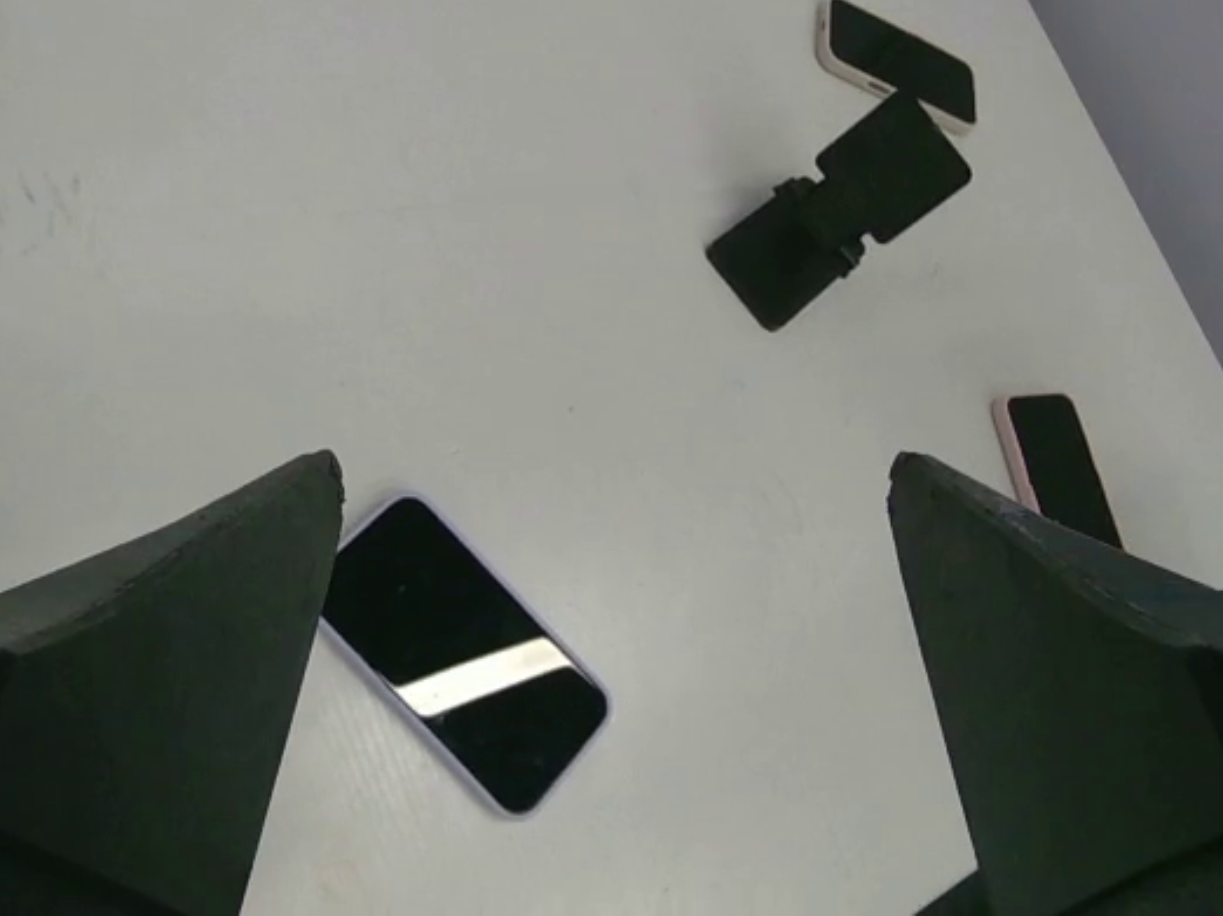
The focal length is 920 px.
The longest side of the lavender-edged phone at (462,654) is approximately 14.7 centimetres.
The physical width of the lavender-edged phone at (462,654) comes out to 7.0 centimetres.
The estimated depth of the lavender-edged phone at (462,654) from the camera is 42.3 centimetres.
